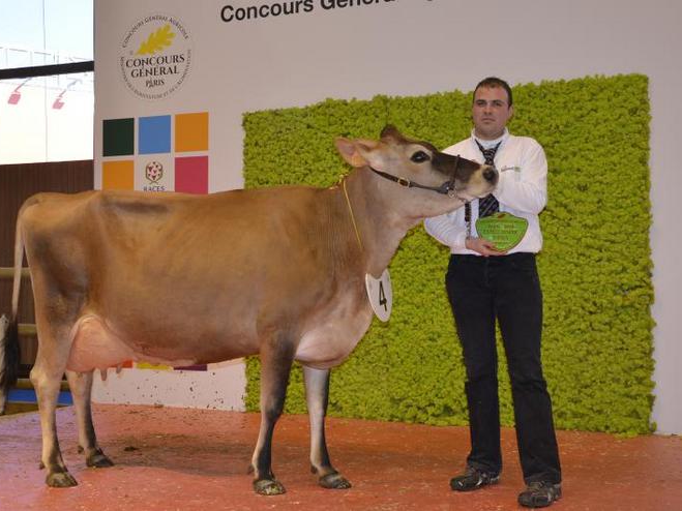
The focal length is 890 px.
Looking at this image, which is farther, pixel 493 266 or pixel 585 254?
pixel 585 254

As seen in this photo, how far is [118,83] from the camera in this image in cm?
801

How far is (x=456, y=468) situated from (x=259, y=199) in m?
1.87

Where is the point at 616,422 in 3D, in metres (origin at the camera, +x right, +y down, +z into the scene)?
(1.89, 1.15, 6.12)

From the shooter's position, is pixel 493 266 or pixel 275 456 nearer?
pixel 493 266

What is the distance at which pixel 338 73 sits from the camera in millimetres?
7070

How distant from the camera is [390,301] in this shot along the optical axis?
184 inches

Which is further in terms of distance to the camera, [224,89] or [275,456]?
[224,89]

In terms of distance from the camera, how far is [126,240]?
4.82 meters

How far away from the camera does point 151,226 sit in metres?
4.85

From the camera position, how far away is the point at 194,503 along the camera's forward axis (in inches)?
164

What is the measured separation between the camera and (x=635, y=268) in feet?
20.0

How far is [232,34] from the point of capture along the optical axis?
750cm

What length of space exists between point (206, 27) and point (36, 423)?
352cm

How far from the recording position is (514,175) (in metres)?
4.26

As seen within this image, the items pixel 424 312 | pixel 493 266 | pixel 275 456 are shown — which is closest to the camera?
pixel 493 266

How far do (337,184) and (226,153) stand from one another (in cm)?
289

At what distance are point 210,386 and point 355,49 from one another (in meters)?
3.00

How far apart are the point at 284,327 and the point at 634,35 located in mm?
3457

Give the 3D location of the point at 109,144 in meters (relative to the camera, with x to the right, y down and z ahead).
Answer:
(-2.08, -1.00, 7.99)

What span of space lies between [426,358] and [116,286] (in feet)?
8.85

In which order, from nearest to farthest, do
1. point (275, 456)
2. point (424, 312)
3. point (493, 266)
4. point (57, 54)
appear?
1. point (493, 266)
2. point (275, 456)
3. point (424, 312)
4. point (57, 54)

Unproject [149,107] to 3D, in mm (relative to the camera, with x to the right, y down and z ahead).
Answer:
(-1686, -1308, 7846)
